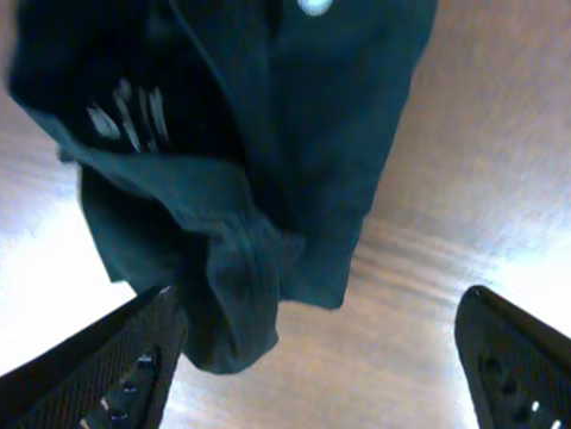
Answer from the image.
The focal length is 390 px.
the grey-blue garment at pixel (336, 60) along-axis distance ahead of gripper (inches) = 4.3
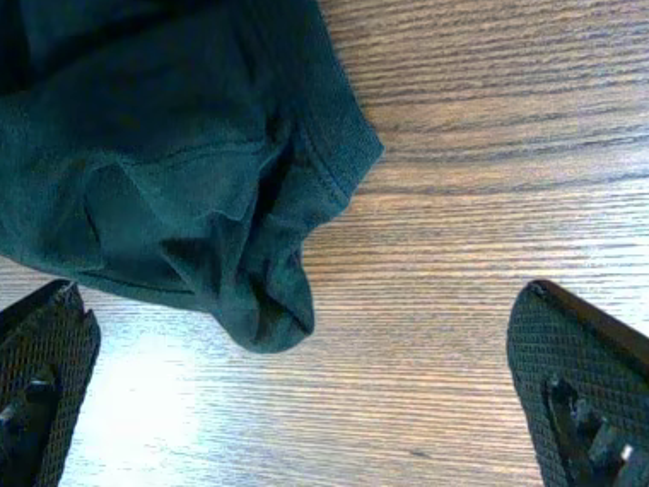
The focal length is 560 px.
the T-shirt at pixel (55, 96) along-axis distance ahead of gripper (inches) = 4.4
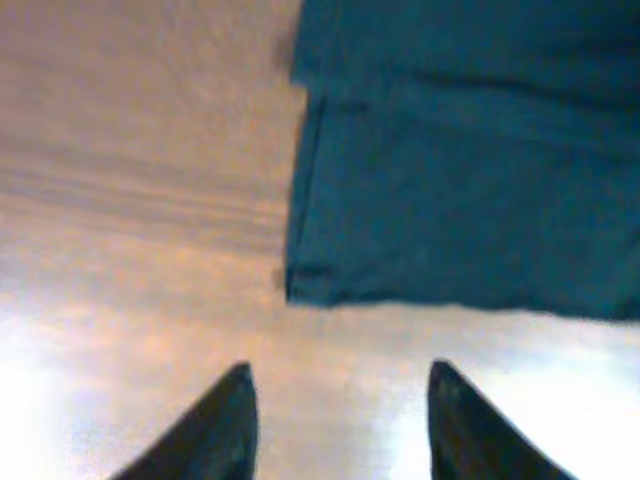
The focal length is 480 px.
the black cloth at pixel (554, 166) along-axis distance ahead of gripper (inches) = 9.5
